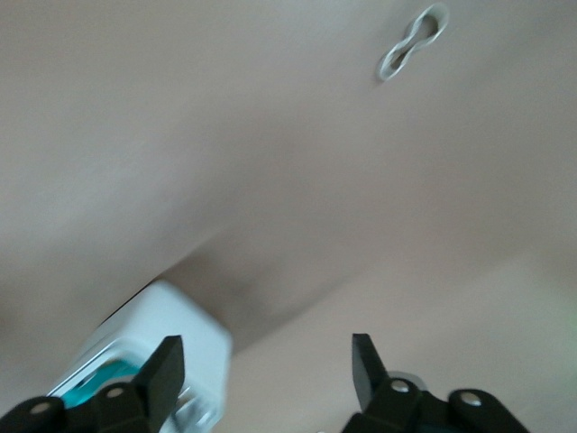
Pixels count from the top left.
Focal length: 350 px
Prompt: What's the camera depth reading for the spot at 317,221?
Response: 0.412 m

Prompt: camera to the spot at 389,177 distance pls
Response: 0.393 m

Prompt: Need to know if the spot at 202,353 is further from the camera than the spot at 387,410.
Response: yes

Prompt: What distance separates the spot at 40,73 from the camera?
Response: 0.335 m

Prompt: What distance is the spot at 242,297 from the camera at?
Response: 0.452 m

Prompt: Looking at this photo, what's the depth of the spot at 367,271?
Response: 0.444 m

